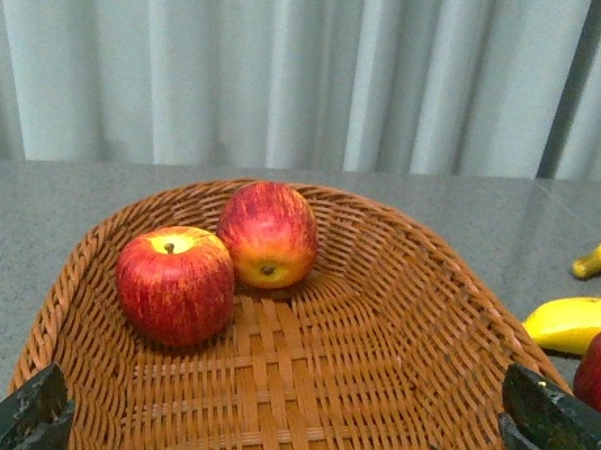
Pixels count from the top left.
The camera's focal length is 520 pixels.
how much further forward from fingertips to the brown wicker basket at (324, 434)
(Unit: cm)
Still 11.0 centimetres.
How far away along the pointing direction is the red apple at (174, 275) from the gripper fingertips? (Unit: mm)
Roughly 168 millimetres.
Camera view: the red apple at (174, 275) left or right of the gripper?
It's left for the red apple at (174, 275).
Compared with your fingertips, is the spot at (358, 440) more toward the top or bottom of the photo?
The spot at (358, 440) is closer to the bottom edge than the fingertips.
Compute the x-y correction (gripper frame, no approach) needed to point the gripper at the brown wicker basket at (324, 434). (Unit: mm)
You'd move 40 millimetres right and 140 millimetres down.
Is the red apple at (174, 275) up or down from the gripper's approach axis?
Go down.
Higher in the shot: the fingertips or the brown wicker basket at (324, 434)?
The fingertips are higher in the shot.
